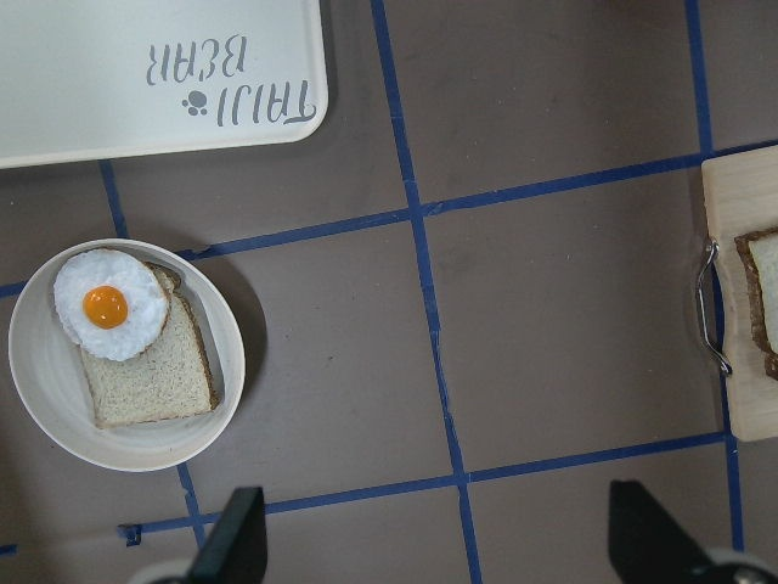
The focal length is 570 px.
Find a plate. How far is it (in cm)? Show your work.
Position in the image: (50, 377)
Edges: (39, 269), (212, 442)
Span in pixels = sqrt((212 - 39)^2 + (442 - 269)^2) = 245 px
True span: about 19.8 cm
Depth = focal length * true span / span in pixels = 570 * 19.8 / 245 = 46.1 cm
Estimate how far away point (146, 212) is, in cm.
47.0
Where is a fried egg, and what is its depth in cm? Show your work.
Position in the image: (110, 297)
Edges: (67, 261), (149, 343)
Span in pixels = sqrt((149 - 67)^2 + (343 - 261)^2) = 116 px
True span: about 9.3 cm
Depth = focal length * true span / span in pixels = 570 * 9.3 / 116 = 45.7 cm
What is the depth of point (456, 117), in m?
0.449
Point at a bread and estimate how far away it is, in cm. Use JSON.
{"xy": [163, 383], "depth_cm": 47.8}
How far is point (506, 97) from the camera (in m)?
0.445
